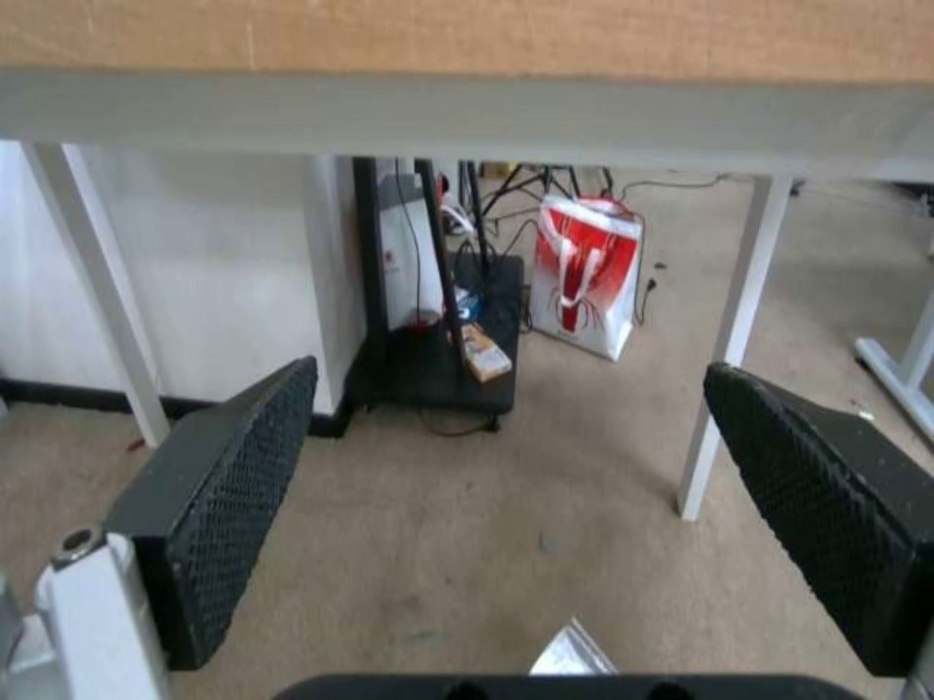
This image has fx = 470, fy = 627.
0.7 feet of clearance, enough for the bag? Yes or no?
No.
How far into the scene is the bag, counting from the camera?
Around 4.4 feet.
